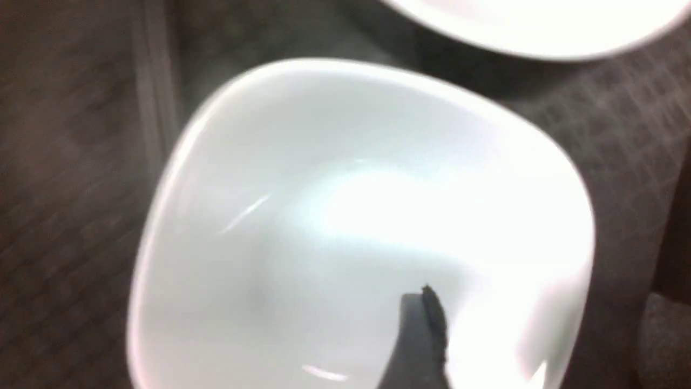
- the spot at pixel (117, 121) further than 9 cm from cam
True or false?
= true
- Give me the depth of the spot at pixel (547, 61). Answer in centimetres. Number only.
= 16.5
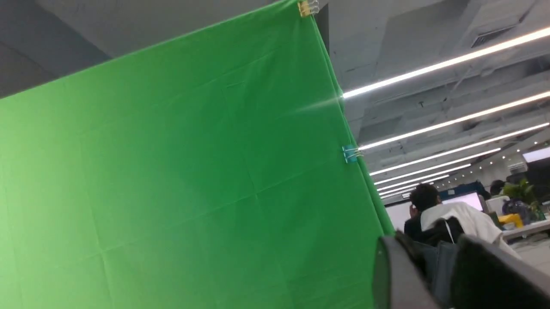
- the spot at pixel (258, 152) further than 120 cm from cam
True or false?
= false
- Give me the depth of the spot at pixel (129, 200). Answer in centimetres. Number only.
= 89.0
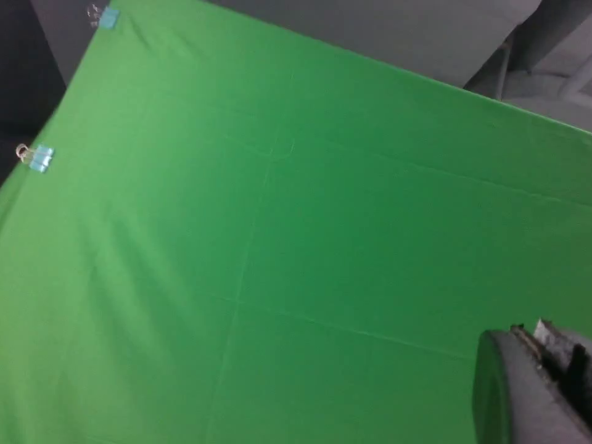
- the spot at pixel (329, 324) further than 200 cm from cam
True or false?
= false
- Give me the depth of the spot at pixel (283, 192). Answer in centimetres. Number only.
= 79.9
